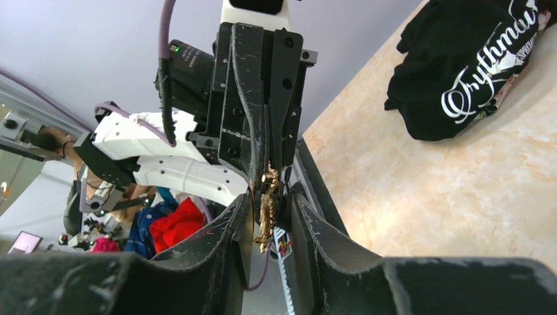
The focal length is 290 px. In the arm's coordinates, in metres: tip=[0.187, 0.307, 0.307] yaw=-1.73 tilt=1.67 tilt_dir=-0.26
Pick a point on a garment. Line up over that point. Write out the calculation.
Garment: at (469, 37)
Spot straight below the gripper: (271, 198)
Gap right in the picture ~ 0.170 m
Gap up in the picture ~ 0.317 m
Picture right, in the arm's axes = (cos(yaw), sin(yaw)) = (cos(-1.73), sin(-1.73)) = (-0.159, -0.987)
Picture up, in the arm's axes = (-sin(yaw), cos(yaw)) = (0.987, -0.159)
Move = gap right * picture right + gap up * picture up = 0.170 * (-0.159, -0.987) + 0.317 * (0.987, -0.159) = (0.286, -0.218) m
Goal = tip + move = (0.187, 0.307) + (0.286, -0.218) = (0.473, 0.089) m
Length of the move = sqrt(0.286**2 + (-0.218)**2) = 0.360 m
Already lined up (within 0.02 m)? 0.360 >= 0.02, so no
